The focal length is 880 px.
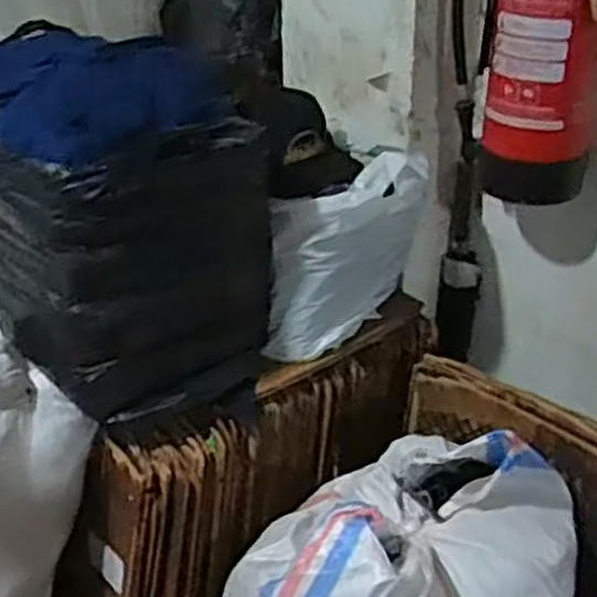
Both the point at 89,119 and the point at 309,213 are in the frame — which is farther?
the point at 309,213

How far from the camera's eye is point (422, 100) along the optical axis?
1534mm

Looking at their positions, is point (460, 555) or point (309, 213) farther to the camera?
point (309, 213)

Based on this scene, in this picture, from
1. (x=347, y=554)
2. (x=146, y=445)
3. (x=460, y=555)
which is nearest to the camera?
(x=347, y=554)

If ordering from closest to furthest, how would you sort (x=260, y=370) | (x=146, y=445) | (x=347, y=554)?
(x=347, y=554) → (x=146, y=445) → (x=260, y=370)

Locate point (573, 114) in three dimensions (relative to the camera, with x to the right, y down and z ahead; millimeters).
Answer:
(424, -285, 1372)

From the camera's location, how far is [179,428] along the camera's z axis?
1266 mm

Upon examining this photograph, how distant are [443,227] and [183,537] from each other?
75.2 cm

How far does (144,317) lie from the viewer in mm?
1238

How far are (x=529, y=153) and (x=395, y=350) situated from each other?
16.76 inches

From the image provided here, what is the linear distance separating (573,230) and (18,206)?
0.930 m

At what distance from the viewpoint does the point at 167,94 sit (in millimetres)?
1230

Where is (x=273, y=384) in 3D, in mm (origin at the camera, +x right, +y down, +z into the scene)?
(-40, 135, 1370)

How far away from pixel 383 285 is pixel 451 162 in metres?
0.271

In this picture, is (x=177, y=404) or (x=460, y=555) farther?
(x=177, y=404)

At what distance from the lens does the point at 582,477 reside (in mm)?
1257

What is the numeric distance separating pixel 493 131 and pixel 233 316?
511mm

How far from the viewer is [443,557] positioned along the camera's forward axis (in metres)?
1.128

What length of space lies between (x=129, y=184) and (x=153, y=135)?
0.089m

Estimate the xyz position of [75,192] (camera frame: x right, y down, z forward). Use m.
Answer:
(-0.269, -0.129, 1.052)

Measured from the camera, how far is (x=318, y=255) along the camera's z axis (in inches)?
53.06

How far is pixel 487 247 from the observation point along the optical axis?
1673mm

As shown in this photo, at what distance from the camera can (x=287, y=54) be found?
1674 mm
